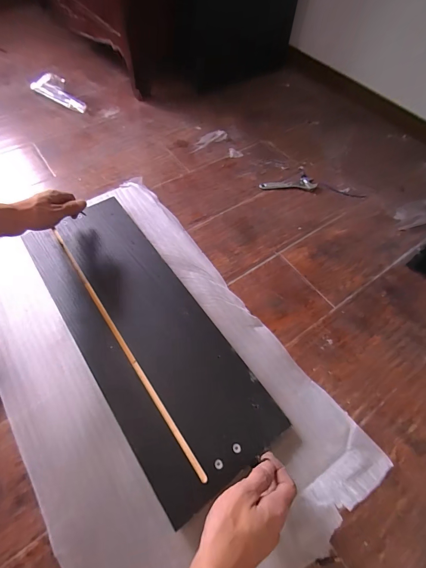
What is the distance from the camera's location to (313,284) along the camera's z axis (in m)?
0.589

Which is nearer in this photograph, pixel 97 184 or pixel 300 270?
pixel 300 270

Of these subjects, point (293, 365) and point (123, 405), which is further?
point (293, 365)

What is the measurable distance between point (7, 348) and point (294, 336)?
1.651 feet

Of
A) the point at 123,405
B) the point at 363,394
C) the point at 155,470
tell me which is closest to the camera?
the point at 155,470

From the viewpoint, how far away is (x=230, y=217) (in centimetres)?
67.2

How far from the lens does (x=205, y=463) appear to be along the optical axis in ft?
1.324

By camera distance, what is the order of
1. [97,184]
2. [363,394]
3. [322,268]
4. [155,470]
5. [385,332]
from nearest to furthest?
[155,470]
[363,394]
[385,332]
[322,268]
[97,184]

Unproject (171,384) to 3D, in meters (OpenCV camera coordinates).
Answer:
(-0.066, 0.160, 0.462)

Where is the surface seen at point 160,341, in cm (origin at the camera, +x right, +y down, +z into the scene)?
(-8.9, 9.7, 49.0)

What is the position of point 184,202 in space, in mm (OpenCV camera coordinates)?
(-67, -194, 692)

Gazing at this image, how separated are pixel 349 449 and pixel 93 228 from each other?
23.43 inches

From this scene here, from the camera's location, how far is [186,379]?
0.466 metres

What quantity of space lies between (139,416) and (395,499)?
38.5 cm

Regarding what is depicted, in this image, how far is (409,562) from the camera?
0.376 m

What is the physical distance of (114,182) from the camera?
70.8cm

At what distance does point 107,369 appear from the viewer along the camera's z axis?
46.4 centimetres

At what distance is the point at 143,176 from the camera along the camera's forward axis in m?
0.726

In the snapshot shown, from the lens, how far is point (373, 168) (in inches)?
30.65

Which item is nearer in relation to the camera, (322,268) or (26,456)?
(26,456)

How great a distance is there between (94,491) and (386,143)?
104.8 cm

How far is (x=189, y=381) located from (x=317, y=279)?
329mm

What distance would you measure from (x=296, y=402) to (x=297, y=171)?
57.1 centimetres
